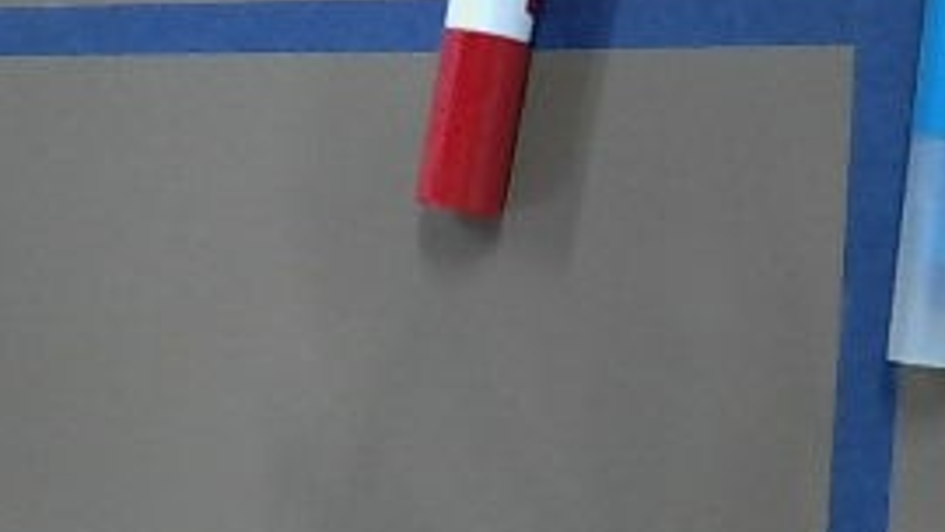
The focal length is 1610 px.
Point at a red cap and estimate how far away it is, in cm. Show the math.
Location: (477, 68)
Edge pixels: (458, 210), (487, 38)
Size in the image = sqrt((487 - 458)**2 + (210 - 38)**2) = 174 px
Physical size ~ 3.0 cm
Depth = focal length * physical size / size in the image = 1610 * 3.0 / 174 = 27.8 cm
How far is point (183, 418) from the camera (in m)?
0.317
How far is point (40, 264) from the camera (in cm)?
33.2
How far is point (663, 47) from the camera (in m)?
0.275
